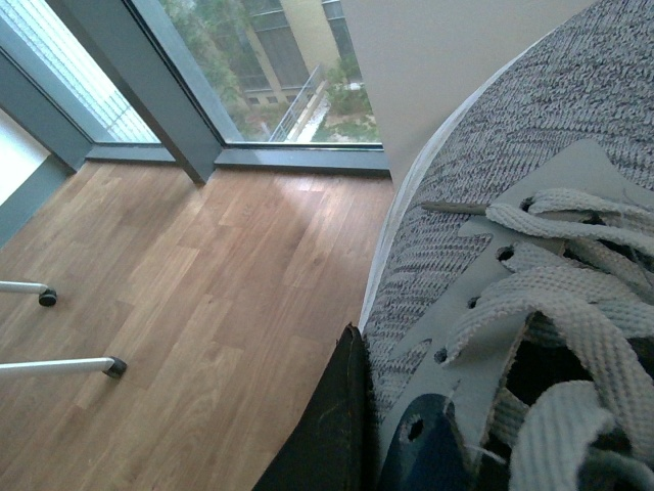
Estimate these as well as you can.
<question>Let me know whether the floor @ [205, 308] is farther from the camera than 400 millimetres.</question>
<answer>Yep.</answer>
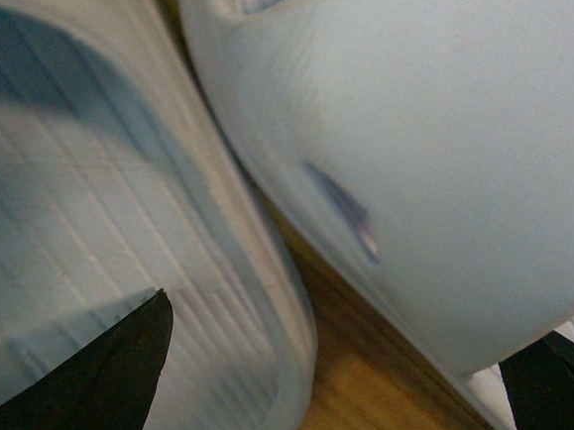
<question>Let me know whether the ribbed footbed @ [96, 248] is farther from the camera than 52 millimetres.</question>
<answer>Yep.</answer>
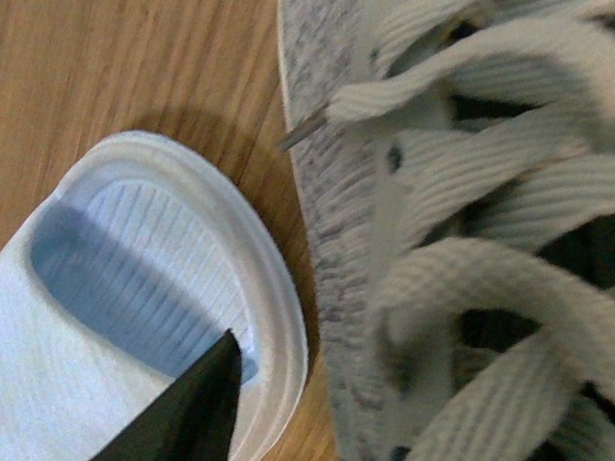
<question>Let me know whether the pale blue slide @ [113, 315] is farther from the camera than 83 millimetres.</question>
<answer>Yep.</answer>
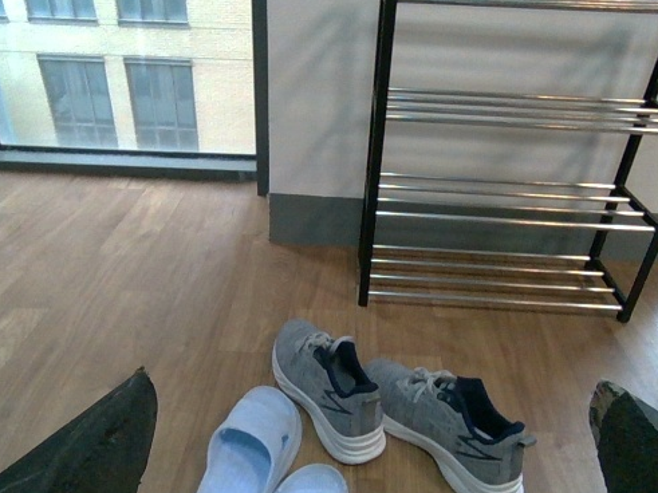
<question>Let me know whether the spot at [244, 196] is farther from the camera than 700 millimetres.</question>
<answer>Yep.</answer>
